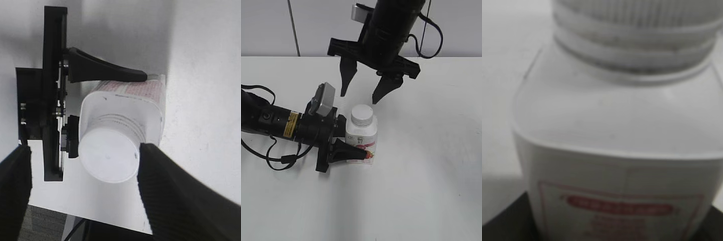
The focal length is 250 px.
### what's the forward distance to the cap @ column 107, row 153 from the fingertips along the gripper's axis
roughly 23 mm

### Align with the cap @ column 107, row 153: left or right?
right

